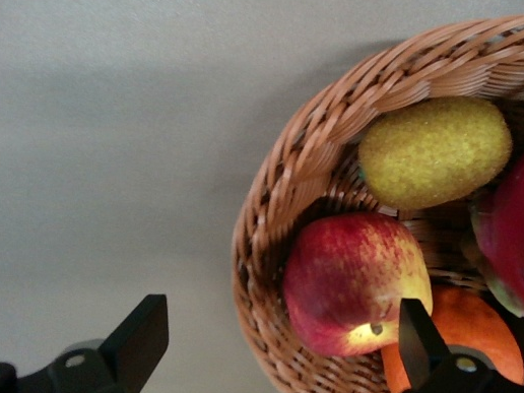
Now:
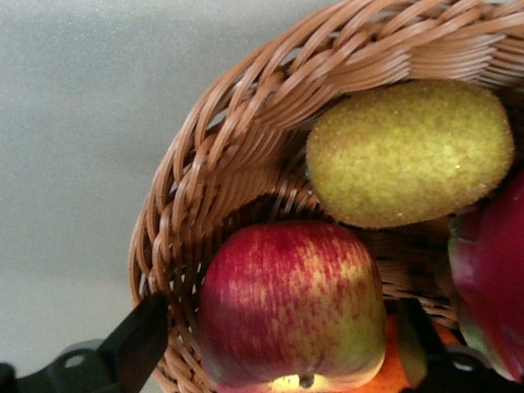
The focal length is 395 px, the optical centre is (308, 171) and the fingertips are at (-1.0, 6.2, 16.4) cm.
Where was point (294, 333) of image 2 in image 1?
[369, 288]
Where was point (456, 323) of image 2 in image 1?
[482, 288]
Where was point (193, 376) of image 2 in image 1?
[279, 344]
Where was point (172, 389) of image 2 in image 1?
[263, 357]
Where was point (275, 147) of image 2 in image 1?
[333, 158]
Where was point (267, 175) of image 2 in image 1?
[322, 182]
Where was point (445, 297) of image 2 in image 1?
[470, 268]
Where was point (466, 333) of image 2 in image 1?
[492, 287]
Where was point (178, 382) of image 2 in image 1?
[268, 350]
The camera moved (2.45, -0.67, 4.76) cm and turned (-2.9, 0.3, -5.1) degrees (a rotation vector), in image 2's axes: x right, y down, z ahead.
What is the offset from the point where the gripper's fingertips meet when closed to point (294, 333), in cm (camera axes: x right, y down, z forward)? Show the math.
In image 1: (369, 288)
Lens distortion: small
With the camera's turn undone = (369, 288) rotated by (2.9, -0.3, 5.1) degrees = (356, 271)
Parallax in x = 356 − 294 = 62 px
Pixels from centre = 356 − 308 = 48 px
Depth = (focal length × move right − pixels from centre × move ahead) / parallax = (395 × 2.45 − 48 × 4.76) / 62 = (967.75 − 228.48) / 62 = 739.27 / 62 = 11.9 cm
Right of the camera = (x − centre x) × depth / focal length = (294 − 308) × 11.9 / 395 = -0.4 cm
Down from the camera = (y − centre y) × depth / focal length = (333 − 171) × 11.9 / 395 = 4.9 cm
From the fingertips = (right, down, depth) − fingertips = (-0.4, 4.9, 11.9) − (-1.0, 6.2, 16.4) = (0.6, -1.3, -4.5) cm
Between the fingers? maybe
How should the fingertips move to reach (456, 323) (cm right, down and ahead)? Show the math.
In image 1: (482, 288)
Lens distortion: small
With the camera's turn undone = (482, 288) rotated by (2.9, -0.3, 5.1) degrees = (467, 281)
Parallax in y = 281 − 323 = -42 px
Pixels from centre = 281 − 171 = 110 px
Depth = (focal length × move down − pixels from centre × move ahead) / parallax = (395 × (-0.67) − 110 × 4.76) / (-42) = (-264.65 − 523.6) / (-42) = -788.25 / (-42) = 18.8 cm
Right of the camera = (x − centre x) × depth / focal length = (456 − 308) × 18.8 / 395 = 7.0 cm
Down from the camera = (y − centre y) × depth / focal length = (323 − 171) × 18.8 / 395 = 7.2 cm
From the fingertips = (right, down, depth) − fingertips = (7.0, 7.2, 18.8) − (-1.0, 6.2, 16.4) = (8.0, 1.0, 2.4) cm
Between the fingers? no
